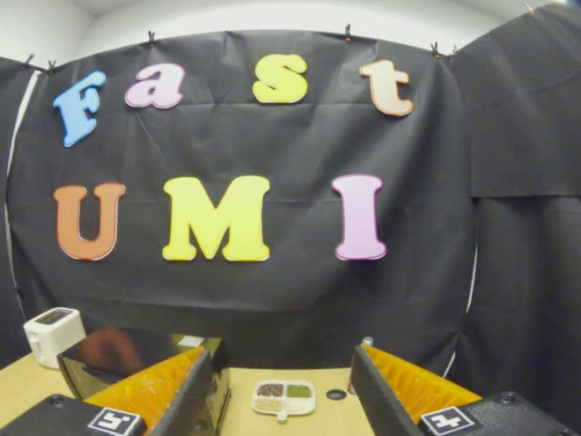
Report the depth value at the spot at (124, 174).
0.833m
So how far away from us is the spot at (446, 150) in this picture?
0.879m
Straight-line distance, the spot at (330, 225) to the spot at (297, 314)?
0.322m
What depth does the camera see the spot at (221, 192) at?
0.890m
Estimate the real-world distance between the spot at (392, 108) and the spot at (124, 174).
0.996m
